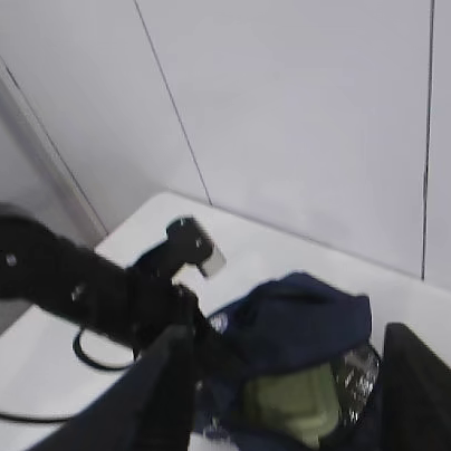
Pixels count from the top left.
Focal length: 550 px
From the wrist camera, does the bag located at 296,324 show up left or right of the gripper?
right
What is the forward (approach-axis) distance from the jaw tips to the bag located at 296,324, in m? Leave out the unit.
0.326
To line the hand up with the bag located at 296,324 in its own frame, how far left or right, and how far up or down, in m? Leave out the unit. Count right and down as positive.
0.019, 0.197
